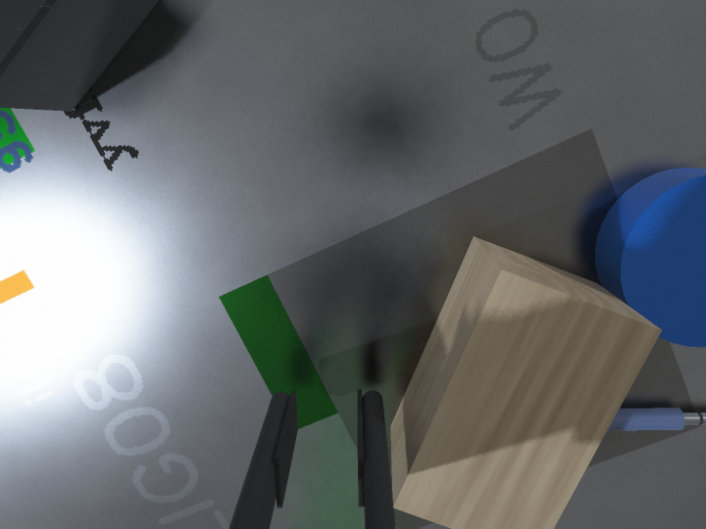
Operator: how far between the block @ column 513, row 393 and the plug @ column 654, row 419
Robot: Roughly 6.7 cm.
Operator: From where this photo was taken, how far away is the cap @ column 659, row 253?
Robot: Roughly 14.8 cm.
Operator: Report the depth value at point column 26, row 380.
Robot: Roughly 18.7 cm.
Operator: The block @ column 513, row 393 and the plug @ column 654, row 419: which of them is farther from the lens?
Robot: The plug.
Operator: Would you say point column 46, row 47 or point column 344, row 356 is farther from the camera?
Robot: Point column 344, row 356.
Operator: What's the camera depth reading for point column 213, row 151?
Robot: Roughly 16.6 cm.
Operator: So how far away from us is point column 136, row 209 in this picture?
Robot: Roughly 17.2 cm.
